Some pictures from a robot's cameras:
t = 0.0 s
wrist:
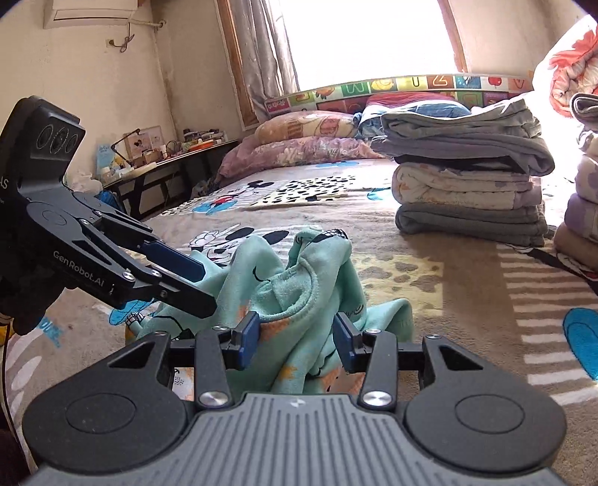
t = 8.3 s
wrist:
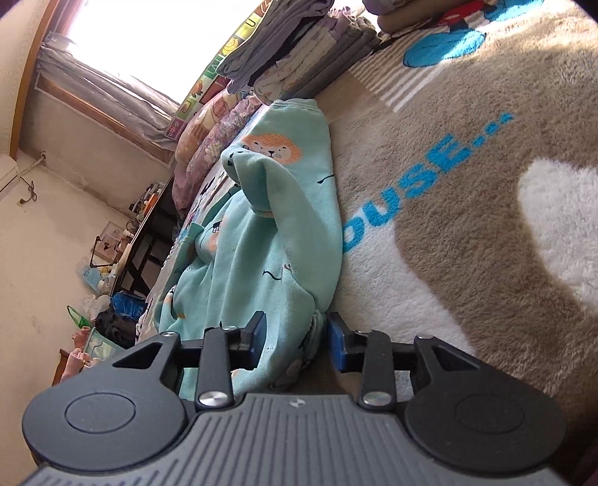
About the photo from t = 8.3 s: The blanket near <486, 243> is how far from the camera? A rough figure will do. It's roughly 0.1 m from the lens.
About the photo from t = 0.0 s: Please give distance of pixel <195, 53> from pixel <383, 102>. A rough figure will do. Somewhere around 1.6 m.
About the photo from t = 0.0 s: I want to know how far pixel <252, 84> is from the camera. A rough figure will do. Around 1.6 m.
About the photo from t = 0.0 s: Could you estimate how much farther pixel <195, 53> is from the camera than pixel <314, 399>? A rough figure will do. 1.7 m, approximately.
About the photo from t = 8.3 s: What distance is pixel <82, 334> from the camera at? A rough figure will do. Somewhere near 1.2 m.
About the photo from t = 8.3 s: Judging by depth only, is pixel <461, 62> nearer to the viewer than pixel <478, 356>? no
